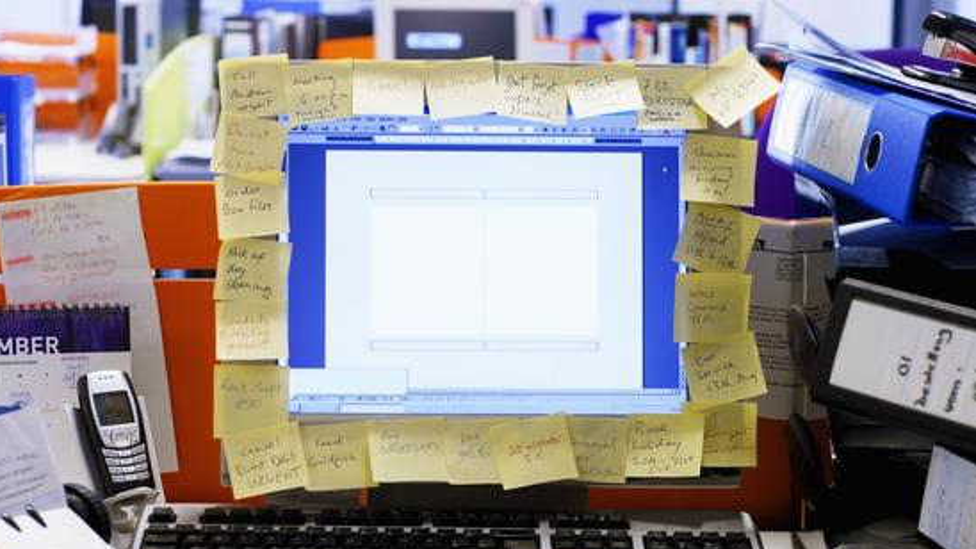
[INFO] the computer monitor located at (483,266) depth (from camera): 2.03 meters.
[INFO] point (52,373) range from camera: 2.09 meters.
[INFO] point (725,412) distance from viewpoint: 2.07 meters.
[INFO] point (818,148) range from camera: 2.05 meters.
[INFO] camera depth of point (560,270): 2.03 meters.
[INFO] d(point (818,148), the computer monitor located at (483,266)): 0.29 meters.
